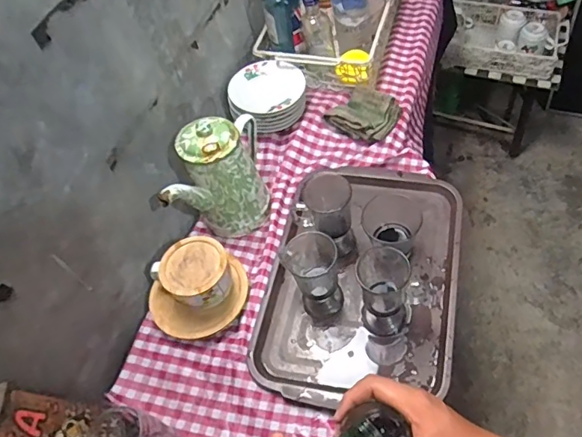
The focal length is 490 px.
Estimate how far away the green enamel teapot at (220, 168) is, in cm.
83.2
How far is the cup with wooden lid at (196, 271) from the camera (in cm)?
76.5
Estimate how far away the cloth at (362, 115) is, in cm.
97.1
